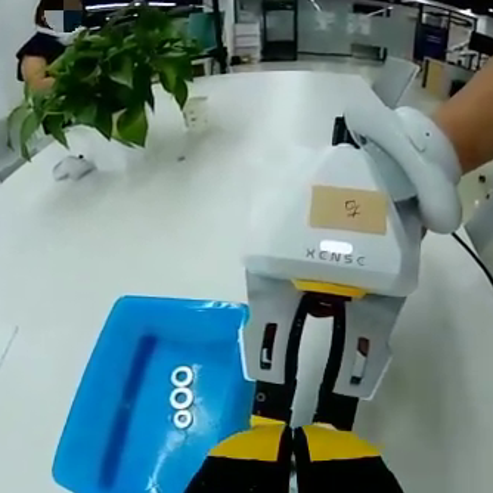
[request] The small tan label @ (338, 208) from the blue container @ (164, 393), distance (cm)? Number only.
[reply] 21.5
[request] Give an estimate of the overall length of the small tan label. In cm, please. Number only.
[reply] 2.4
